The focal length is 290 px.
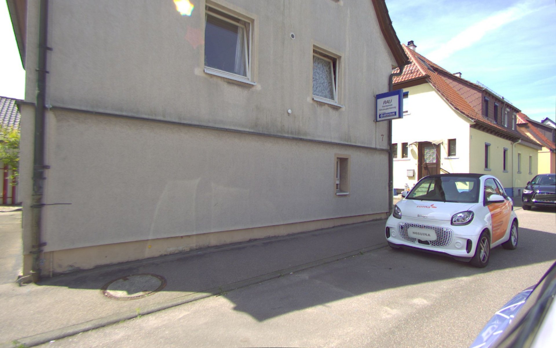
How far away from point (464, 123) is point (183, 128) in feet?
46.8

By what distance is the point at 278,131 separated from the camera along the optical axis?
6.36m

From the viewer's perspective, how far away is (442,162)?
14.8 metres

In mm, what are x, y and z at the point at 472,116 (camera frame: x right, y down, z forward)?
(9348, -2471, 13578)

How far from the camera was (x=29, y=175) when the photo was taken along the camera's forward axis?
3716 mm

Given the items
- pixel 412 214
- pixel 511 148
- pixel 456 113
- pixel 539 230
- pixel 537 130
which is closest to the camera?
pixel 412 214

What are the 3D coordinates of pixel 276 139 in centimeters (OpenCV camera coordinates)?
(5, -66, 626)

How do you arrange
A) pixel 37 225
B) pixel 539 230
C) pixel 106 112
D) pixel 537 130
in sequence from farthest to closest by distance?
pixel 537 130, pixel 539 230, pixel 106 112, pixel 37 225

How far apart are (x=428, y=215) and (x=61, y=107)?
5.97m

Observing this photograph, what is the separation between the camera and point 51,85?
3.89 meters

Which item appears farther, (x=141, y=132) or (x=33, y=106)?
(x=141, y=132)

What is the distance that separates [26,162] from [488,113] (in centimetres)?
2171

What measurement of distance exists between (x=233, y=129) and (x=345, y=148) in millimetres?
3476

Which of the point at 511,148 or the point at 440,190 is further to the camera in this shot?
the point at 511,148

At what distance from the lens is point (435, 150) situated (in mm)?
15249

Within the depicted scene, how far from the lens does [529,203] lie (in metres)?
12.7

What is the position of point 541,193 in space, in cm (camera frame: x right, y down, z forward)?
(1121, 92, 1205)

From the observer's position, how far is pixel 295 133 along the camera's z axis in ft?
21.9

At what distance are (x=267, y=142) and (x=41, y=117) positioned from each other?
3751 millimetres

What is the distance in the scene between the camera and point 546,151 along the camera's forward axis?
2757 cm

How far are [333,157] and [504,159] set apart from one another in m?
15.6

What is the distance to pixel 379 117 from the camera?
861 centimetres

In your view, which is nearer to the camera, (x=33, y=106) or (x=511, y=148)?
(x=33, y=106)
